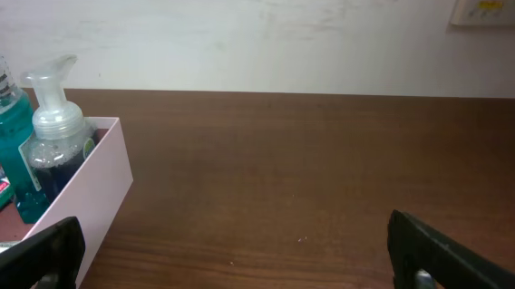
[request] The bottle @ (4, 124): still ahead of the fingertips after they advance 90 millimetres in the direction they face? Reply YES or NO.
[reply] YES
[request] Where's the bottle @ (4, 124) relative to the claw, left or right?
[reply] Left
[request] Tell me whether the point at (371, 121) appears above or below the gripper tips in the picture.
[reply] Above
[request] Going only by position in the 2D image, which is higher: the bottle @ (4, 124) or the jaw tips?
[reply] The bottle @ (4, 124)
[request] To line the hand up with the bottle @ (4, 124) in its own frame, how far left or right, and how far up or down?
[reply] 199 millimetres left, then 38 millimetres down
